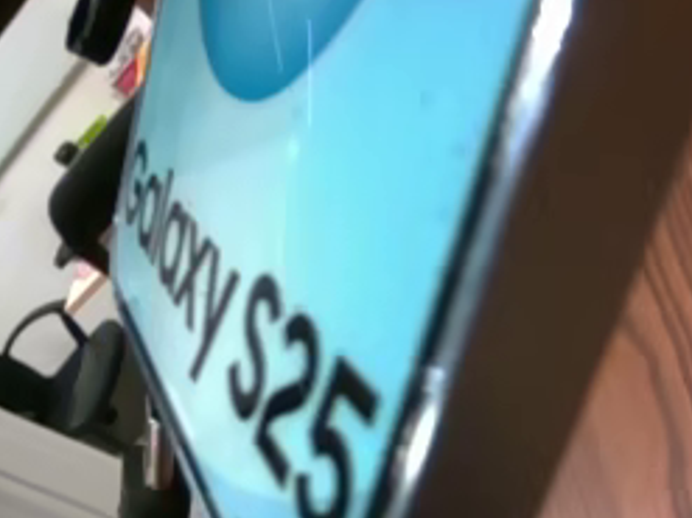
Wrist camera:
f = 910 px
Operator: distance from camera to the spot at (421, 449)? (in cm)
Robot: 3.7
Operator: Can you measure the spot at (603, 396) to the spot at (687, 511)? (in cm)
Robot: 10.3
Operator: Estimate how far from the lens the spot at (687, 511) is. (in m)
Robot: 0.489
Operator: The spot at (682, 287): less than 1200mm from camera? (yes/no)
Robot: Yes.
